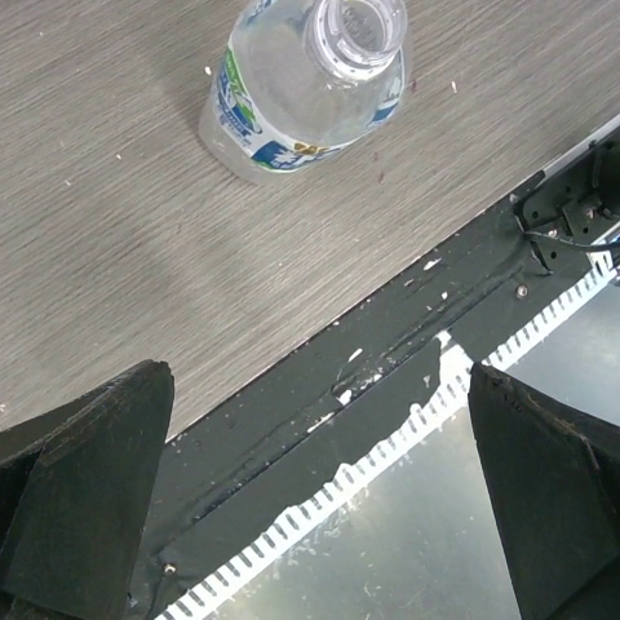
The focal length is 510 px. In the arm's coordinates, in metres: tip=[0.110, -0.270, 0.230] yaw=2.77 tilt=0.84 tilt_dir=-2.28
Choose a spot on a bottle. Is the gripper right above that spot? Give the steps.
Bottle: at (311, 76)
Going straight down, the gripper lands at: (217, 310)
Gap right in the image ≈ 0.011 m
Gap up in the image ≈ 0.099 m
Image right, in the arm's axes = (cos(yaw), sin(yaw)) = (cos(2.77), sin(2.77)) = (-0.932, 0.363)
Image up, in the arm's axes = (-sin(yaw), cos(yaw)) = (-0.363, -0.932)
Move = gap right × image right + gap up × image up = 0.011 × (-0.932, 0.363) + 0.099 × (-0.363, -0.932) = (-0.046, -0.088) m
New position = tip + move = (0.110, -0.270) + (-0.046, -0.088) = (0.064, -0.358) m
Length of the move = √((-0.046)² + (-0.088)²) = 0.099 m
Lined up (within 0.02 m)? 0.099 ≥ 0.02, so no
